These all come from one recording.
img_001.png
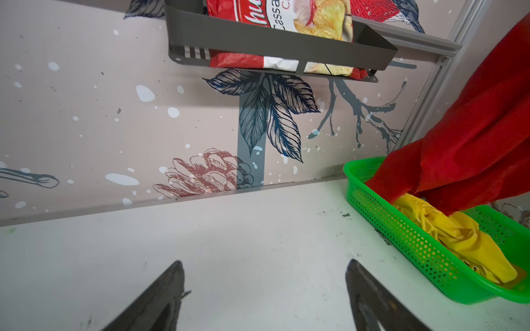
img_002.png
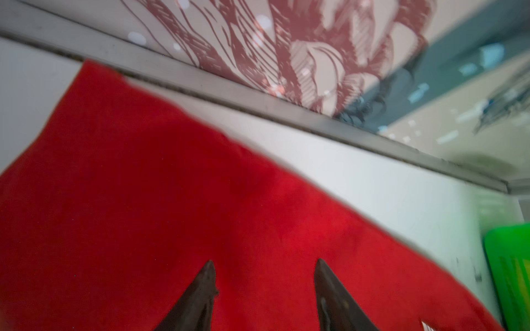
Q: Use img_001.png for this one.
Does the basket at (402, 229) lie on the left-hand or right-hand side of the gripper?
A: From what I can see, right.
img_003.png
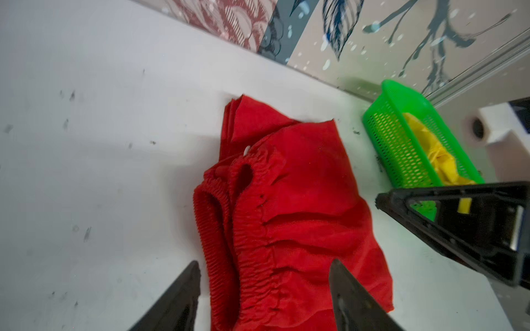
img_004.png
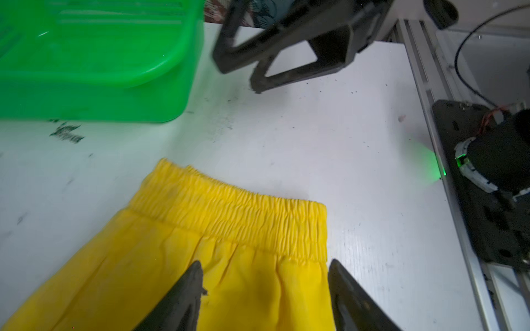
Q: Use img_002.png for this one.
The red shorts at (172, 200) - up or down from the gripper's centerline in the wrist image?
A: Camera frame says up.
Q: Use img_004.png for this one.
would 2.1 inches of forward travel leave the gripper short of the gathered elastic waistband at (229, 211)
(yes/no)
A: yes
